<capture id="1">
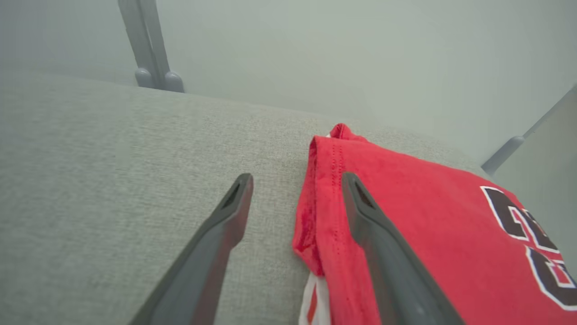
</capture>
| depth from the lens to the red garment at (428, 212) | 15.3 cm |
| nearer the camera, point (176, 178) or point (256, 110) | point (176, 178) |
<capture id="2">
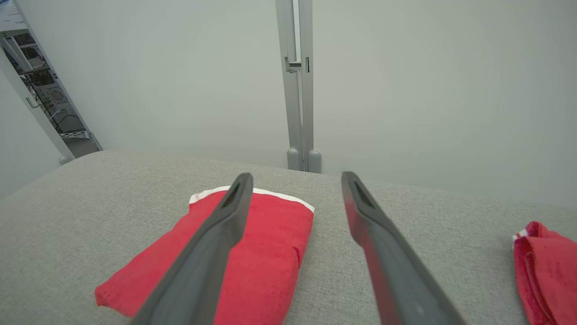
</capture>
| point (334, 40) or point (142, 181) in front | point (142, 181) |
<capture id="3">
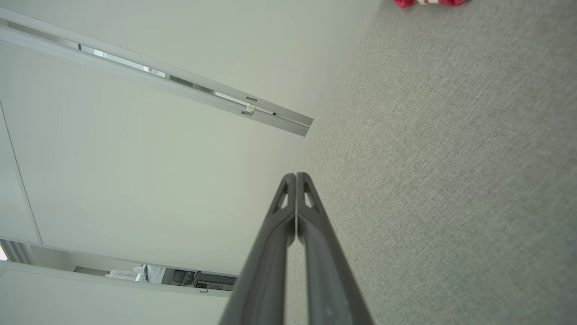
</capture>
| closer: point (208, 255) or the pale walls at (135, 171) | the pale walls at (135, 171) |
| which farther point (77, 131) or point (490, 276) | point (77, 131) |
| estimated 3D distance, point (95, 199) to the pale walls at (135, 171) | 26.8 cm |
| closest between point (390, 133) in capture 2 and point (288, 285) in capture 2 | point (288, 285) in capture 2 |
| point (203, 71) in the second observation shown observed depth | 65.9 cm |
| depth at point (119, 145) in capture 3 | 80.5 cm |
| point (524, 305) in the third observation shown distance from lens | 10.8 cm |
